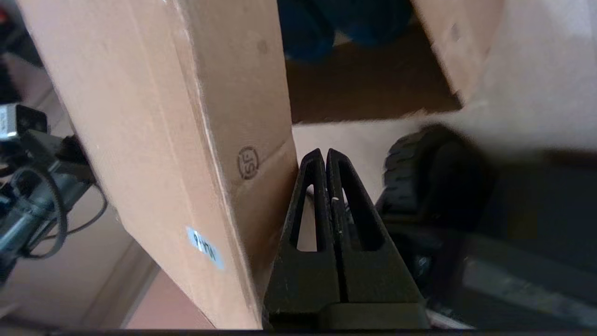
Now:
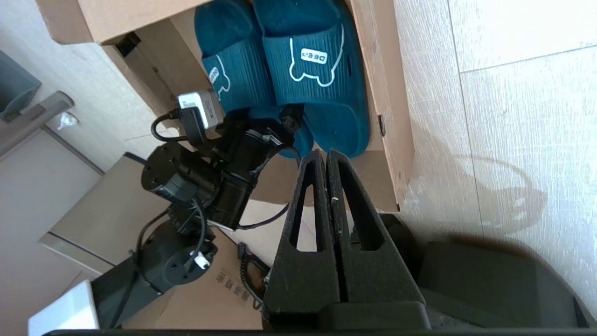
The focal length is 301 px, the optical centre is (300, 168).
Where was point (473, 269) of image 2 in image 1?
[580, 207]
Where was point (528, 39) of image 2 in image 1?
out of view
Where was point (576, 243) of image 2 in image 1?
out of view
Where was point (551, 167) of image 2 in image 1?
out of view
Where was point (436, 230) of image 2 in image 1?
[522, 147]
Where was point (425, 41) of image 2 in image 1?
out of view
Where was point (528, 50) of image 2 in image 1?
out of view
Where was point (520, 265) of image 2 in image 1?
out of view
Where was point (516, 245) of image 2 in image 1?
out of view
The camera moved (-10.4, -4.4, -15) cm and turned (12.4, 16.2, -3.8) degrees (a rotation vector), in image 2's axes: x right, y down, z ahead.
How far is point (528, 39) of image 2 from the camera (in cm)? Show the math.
Match in image 1: out of view, so can't triangulate
Depth ~ 31.4 cm
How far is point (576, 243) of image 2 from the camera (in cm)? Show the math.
Match in image 1: out of view, so can't triangulate
Depth ~ 48.4 cm
